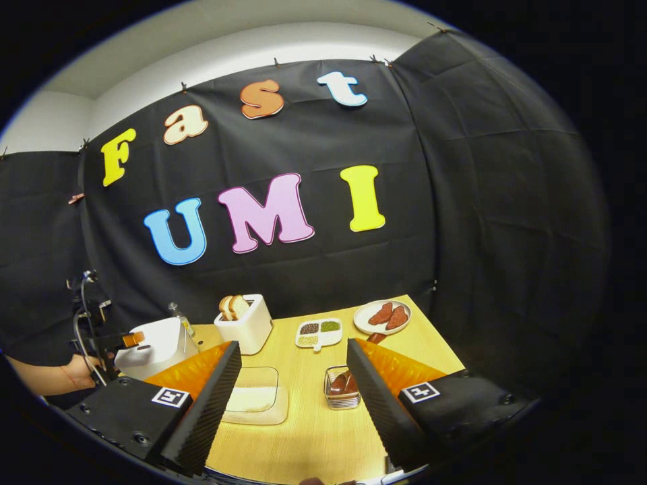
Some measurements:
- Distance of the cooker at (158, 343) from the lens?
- 43.7 cm
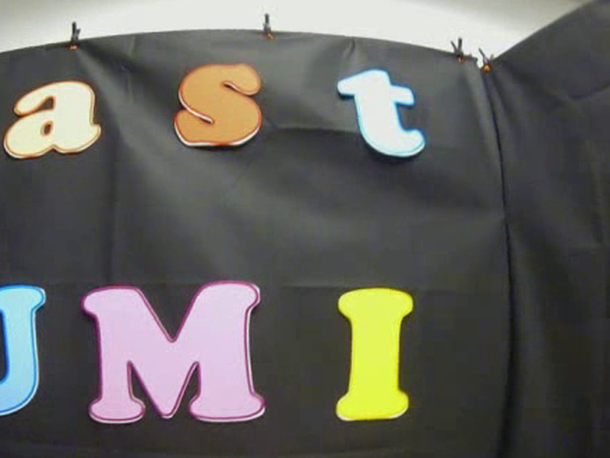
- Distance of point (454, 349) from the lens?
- 90.9 cm
